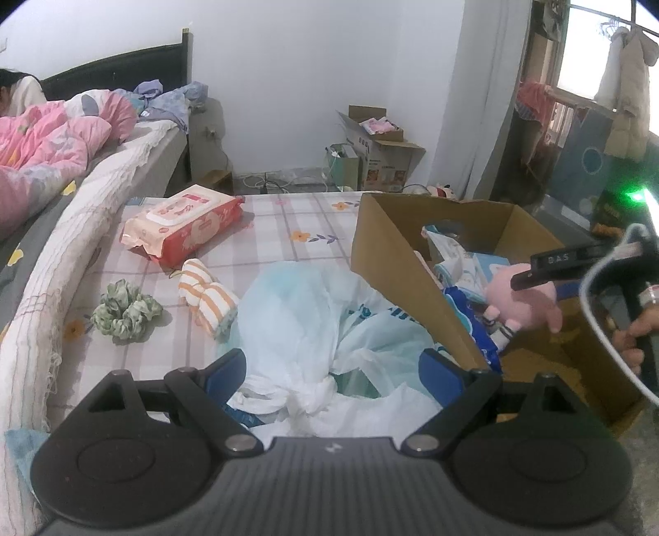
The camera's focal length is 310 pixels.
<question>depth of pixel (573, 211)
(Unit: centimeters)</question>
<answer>It's about 107.6 centimeters away.</answer>
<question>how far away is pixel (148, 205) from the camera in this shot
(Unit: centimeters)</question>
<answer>I'd estimate 50.4 centimeters.</answer>
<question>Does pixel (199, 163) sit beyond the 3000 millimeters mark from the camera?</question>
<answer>no</answer>
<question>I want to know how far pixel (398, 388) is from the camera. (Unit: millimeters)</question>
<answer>172 millimeters, roughly.</answer>
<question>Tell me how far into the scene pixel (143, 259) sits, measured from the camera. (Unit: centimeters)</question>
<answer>Looks like 39.2 centimeters.</answer>
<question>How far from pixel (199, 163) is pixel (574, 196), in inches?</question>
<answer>That's roughly 101.8 inches.</answer>
